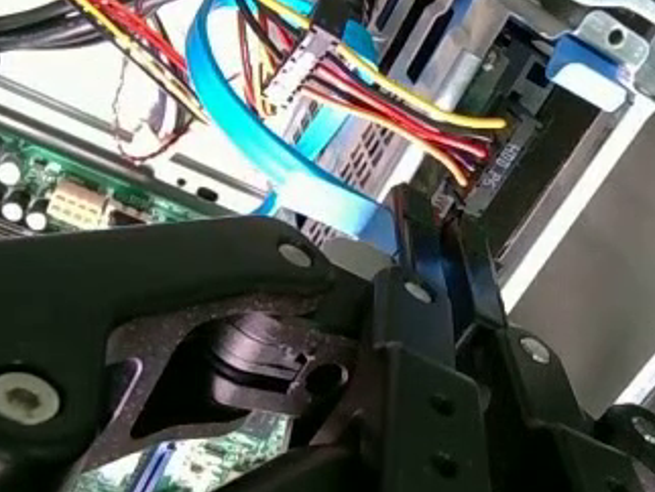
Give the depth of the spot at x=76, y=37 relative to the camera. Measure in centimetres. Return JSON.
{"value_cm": 26.0}
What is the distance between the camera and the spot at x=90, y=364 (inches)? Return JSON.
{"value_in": 3.0}
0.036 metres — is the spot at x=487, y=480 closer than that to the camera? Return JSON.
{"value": false}
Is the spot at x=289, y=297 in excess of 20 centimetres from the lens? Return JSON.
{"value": false}
